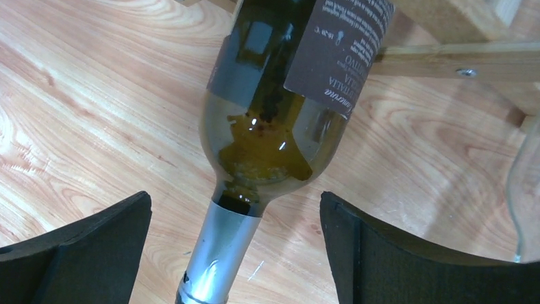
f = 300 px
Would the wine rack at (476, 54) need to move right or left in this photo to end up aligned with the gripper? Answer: left
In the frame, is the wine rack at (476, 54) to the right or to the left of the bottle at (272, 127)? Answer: right
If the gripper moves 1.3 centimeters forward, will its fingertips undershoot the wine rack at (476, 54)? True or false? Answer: true
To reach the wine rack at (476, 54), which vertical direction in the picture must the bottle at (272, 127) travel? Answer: up
